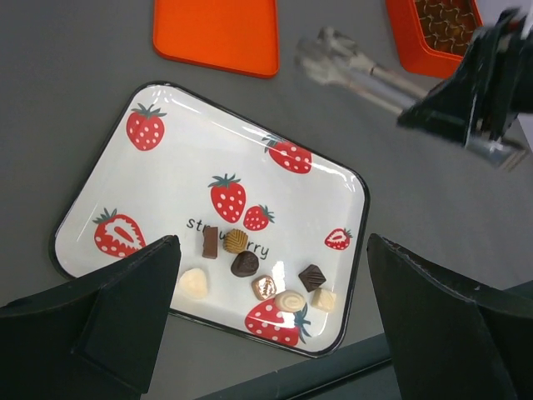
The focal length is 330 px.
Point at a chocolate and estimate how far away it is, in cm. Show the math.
Location: (245, 264)
Edge pixels: (232, 264), (258, 264)
Apparent size = 258 - 232 = 26 px
Physical size ≈ 3.1 cm
Distance from the camera = focal length × physical size / apparent size = 330 × 3.1 / 26 = 39.3 cm
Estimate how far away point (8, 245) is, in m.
0.324
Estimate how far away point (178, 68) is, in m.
0.448
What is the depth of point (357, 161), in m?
0.512
